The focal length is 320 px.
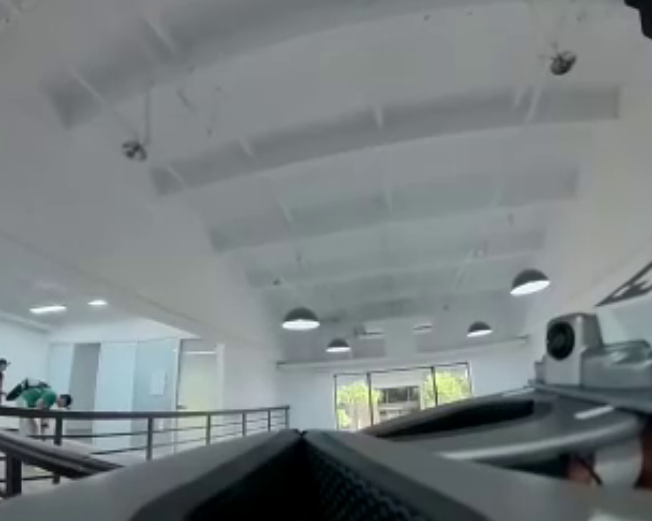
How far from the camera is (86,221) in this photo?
2.57m

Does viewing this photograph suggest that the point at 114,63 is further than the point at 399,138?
No

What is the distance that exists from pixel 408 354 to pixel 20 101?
21.822 ft

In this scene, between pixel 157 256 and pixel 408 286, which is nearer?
pixel 157 256

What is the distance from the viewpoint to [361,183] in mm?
3961

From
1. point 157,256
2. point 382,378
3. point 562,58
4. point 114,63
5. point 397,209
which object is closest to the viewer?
point 562,58

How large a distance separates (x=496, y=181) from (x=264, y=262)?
380.0 cm

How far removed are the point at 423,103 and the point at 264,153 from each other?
168.0 centimetres

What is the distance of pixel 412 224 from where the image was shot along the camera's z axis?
4.53 metres

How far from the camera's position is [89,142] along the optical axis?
2601 millimetres

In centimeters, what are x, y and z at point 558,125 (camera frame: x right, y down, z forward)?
(258.3, -147.7, 306.8)

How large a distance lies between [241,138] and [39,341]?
5943 millimetres

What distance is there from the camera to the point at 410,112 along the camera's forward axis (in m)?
3.00

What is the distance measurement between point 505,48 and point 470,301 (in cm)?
511.4

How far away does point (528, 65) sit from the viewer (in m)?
2.44

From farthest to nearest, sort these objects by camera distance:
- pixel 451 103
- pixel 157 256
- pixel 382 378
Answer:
pixel 382 378 → pixel 157 256 → pixel 451 103

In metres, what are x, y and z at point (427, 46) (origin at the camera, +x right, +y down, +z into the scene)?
(0.849, -1.721, 2.308)

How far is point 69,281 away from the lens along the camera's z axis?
2.44m

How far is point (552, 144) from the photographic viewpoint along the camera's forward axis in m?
3.38

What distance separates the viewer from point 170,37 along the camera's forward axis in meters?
1.91

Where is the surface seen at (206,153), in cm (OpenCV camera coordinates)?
(-128.2, -118.3, 328.0)

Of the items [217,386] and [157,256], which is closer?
[157,256]

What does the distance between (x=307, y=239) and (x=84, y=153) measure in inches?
118.42
